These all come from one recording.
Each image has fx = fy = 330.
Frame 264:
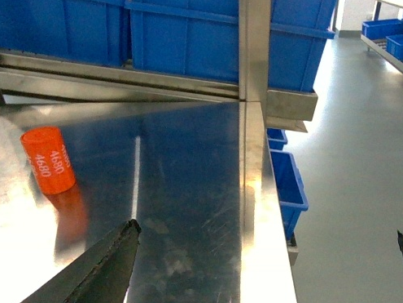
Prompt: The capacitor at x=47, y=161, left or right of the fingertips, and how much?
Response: left 0.265 m

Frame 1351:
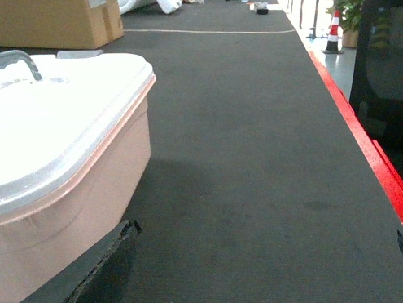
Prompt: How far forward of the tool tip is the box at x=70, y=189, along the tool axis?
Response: about 0.120 m

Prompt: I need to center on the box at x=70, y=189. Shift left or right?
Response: left

